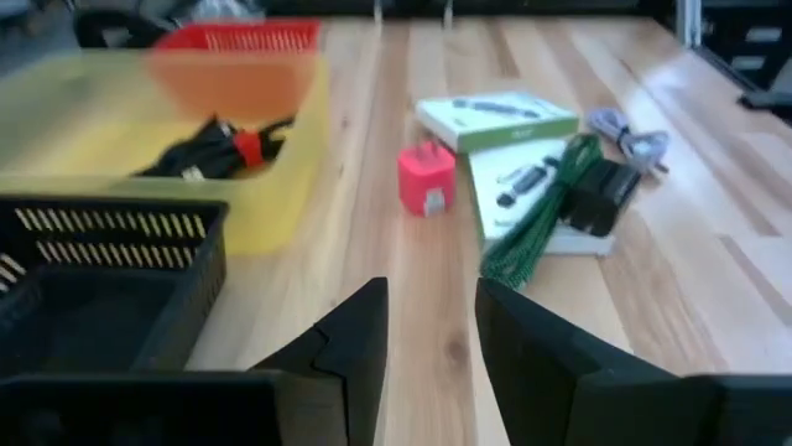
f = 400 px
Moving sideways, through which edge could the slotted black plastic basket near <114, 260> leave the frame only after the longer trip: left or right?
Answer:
right
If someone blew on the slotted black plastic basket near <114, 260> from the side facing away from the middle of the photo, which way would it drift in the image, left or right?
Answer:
right
